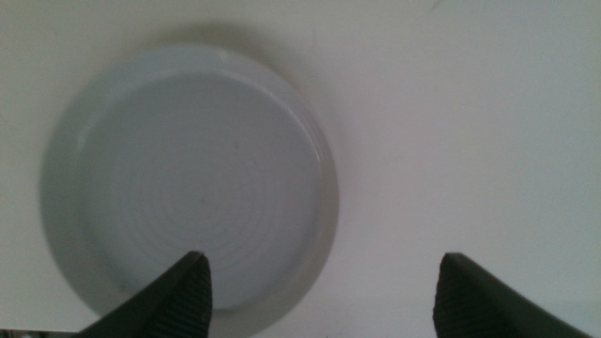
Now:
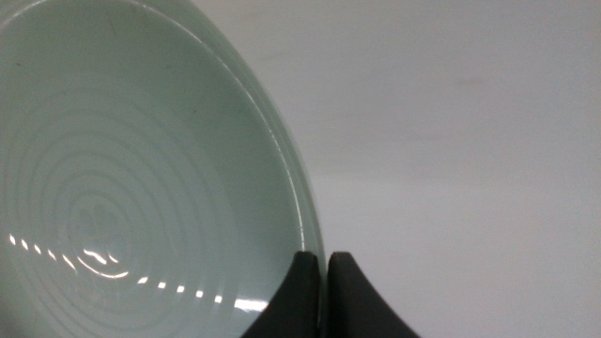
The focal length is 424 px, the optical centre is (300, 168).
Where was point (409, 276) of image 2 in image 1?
out of view
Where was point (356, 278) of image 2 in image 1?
on the gripper
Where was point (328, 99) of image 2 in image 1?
out of view
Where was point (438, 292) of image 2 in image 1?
out of view
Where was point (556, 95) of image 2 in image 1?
out of view
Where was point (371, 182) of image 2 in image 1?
out of view
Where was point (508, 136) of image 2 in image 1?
out of view
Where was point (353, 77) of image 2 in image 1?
out of view
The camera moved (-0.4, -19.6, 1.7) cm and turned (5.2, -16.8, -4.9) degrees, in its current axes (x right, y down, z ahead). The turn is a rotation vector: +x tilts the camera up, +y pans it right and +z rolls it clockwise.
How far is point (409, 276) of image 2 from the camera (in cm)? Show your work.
Same point in image 1: out of view, so can't triangulate
Estimated depth ≈ 25.2 cm
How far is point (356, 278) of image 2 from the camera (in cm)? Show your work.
Same point in image 1: it moves with the camera, so can't triangulate
Estimated depth ≈ 9.8 cm
